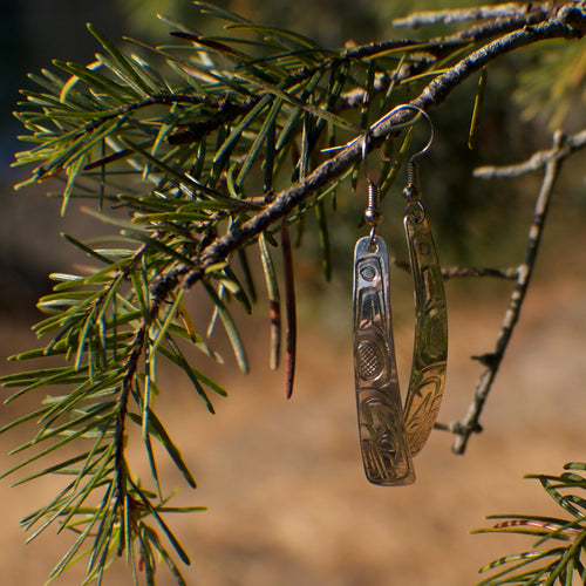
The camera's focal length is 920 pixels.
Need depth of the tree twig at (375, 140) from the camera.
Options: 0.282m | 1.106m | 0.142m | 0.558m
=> 0.142m
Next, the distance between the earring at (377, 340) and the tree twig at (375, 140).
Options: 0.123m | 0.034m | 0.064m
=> 0.034m
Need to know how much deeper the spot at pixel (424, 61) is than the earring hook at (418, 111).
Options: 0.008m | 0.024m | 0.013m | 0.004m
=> 0.024m
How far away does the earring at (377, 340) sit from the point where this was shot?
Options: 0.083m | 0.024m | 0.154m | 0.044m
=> 0.154m
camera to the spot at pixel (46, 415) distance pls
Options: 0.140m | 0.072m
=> 0.140m
